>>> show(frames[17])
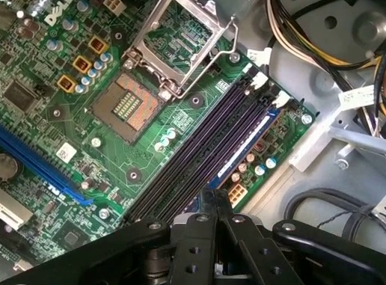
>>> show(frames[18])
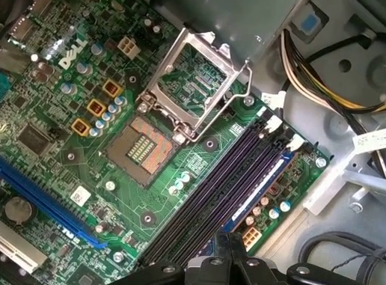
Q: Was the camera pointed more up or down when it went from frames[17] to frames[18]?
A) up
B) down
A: A
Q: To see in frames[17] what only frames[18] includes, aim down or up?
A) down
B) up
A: B
